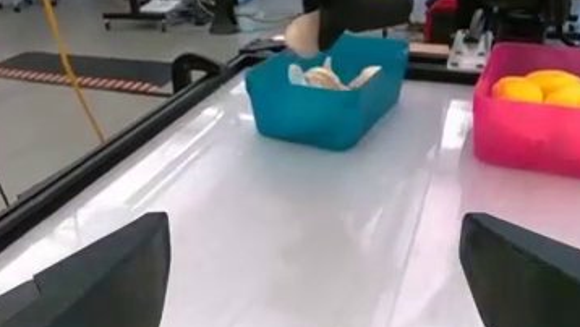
(1) Along the camera's viewing axis, how much farther is the surface at 39,162 than the surface at 433,54 (millimetres)? Roughly is fine. Use a full sentence.
Solution: Compared with the surface at 433,54, the surface at 39,162 is farther from the lens by 1422 mm.
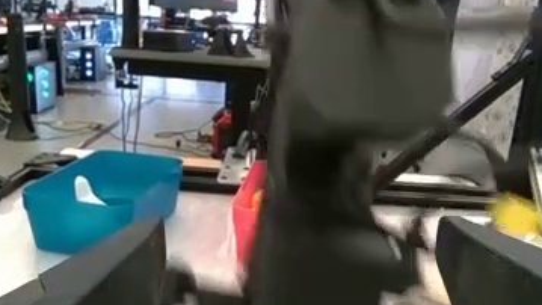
(2) Along the camera's viewing axis, how much farther is the surface at 70,11 than the surface at 379,298 (millimetres)? Roughly is fine. Use a full sentence.
Solution: Compared with the surface at 379,298, the surface at 70,11 is farther from the lens by 4175 mm.
